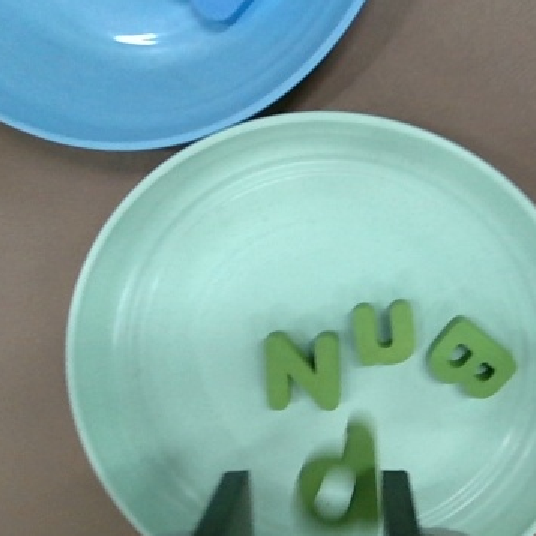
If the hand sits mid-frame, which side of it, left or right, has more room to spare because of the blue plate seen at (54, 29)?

right

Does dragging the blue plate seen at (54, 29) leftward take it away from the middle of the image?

yes

